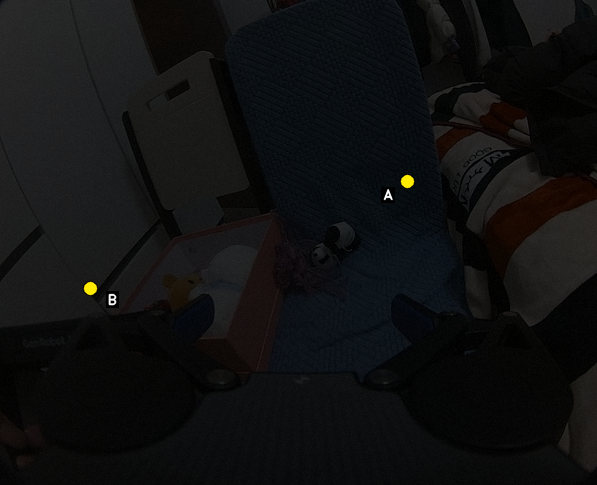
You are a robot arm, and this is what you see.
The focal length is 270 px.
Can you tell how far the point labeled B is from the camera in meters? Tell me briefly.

Its depth is about 0.522 metres.

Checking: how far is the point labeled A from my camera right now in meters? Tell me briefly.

The point labeled A sits about 0.499 metres away.

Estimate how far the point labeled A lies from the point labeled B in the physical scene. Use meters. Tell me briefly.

Around 0.758 metres.

